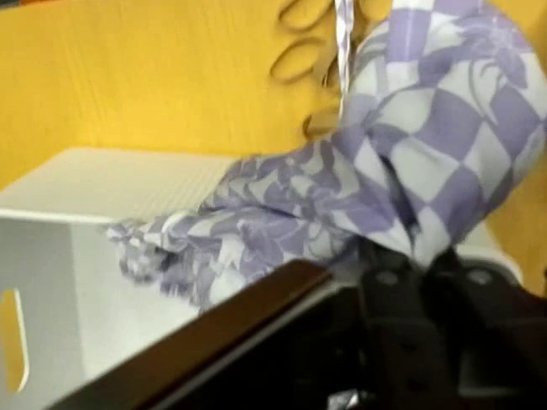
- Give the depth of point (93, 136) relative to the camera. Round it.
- 56 centimeters
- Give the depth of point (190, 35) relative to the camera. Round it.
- 51 centimeters
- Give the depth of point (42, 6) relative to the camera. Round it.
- 52 centimeters
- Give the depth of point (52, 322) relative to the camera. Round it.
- 57 centimeters
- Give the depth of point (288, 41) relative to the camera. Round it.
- 50 centimeters
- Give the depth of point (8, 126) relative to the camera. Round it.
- 57 centimeters
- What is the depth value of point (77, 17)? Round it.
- 52 centimeters
